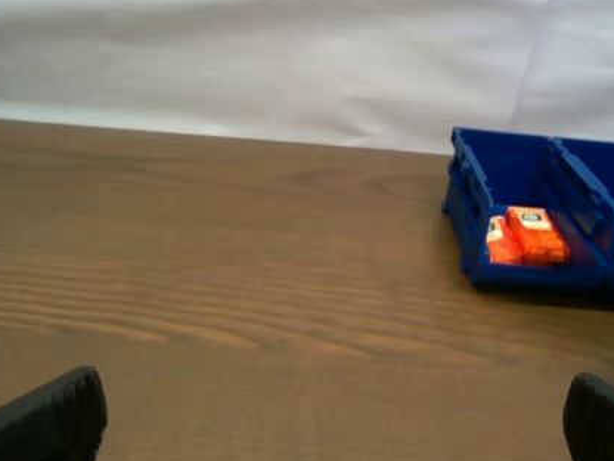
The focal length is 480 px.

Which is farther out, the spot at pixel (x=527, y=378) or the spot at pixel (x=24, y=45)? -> The spot at pixel (x=24, y=45).
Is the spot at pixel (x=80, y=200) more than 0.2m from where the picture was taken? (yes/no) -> Yes.
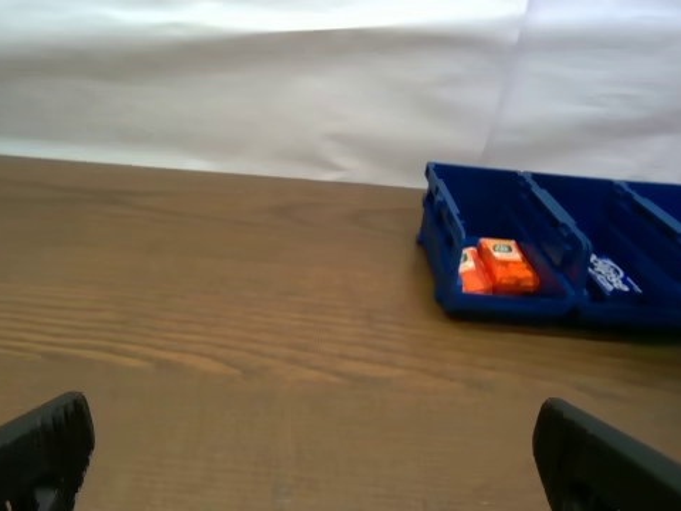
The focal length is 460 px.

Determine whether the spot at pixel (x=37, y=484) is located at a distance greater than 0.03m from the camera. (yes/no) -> Yes.
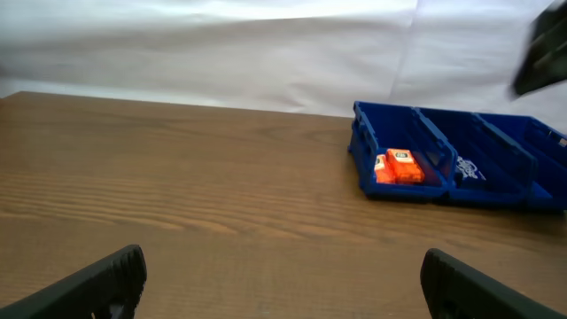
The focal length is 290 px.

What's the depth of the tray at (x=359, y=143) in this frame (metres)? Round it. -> Around 0.44m.
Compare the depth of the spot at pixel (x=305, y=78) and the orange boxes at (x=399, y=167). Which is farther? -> The spot at pixel (x=305, y=78).
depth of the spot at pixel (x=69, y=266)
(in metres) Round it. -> Around 0.28m.
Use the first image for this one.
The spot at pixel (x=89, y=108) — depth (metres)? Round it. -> Around 0.63m.
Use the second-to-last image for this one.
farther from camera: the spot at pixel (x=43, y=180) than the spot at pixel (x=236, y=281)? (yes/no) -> Yes.
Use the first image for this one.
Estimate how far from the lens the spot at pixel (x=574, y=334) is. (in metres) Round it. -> Around 0.35m.
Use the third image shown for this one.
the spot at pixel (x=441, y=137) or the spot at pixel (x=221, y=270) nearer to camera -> The spot at pixel (x=221, y=270).
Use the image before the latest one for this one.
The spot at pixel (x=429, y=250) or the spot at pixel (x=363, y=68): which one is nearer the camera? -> The spot at pixel (x=429, y=250).
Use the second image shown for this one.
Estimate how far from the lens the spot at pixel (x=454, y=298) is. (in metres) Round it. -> Around 0.39m.
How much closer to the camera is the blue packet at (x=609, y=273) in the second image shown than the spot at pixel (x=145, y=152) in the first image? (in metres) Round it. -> 0.14m.
